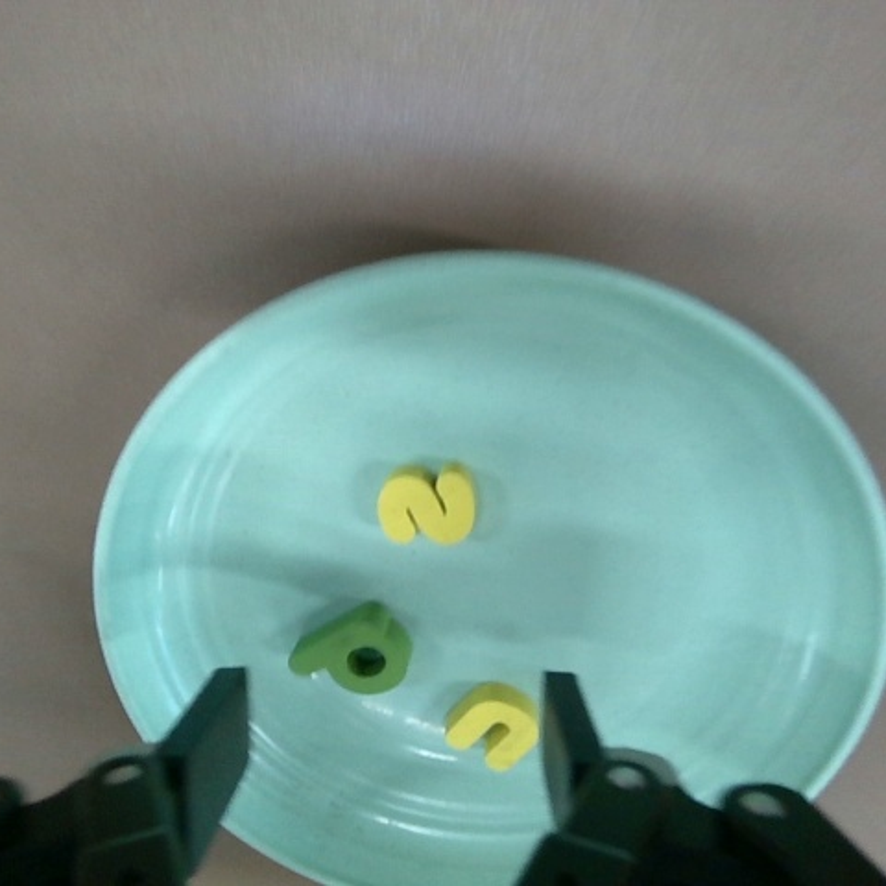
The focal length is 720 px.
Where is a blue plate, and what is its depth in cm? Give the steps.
Position in the image: (678, 545)
Opposite edges: (109, 669), (859, 452)
Span in pixels = sqrt((859 - 109)**2 + (669 - 452)**2) = 781 px
Actual span ~ 19.0 cm
Depth = focal length * actual span / span in pixels = 720 * 19.0 / 781 = 17.5 cm
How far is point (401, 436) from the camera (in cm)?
17.9
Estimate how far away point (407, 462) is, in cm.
18.2
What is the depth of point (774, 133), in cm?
15.2
